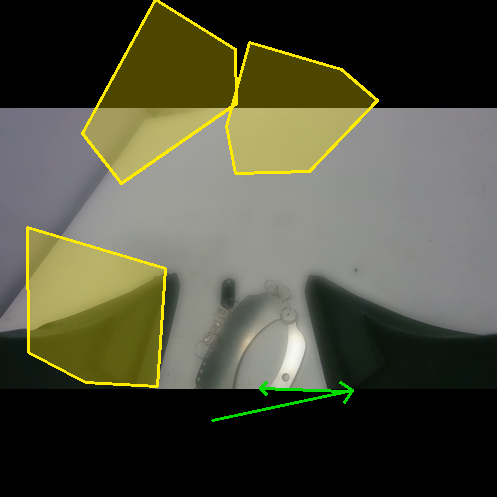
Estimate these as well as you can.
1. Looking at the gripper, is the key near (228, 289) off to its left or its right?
Left, as far as I can tell.
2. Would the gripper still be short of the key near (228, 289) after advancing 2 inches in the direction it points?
yes
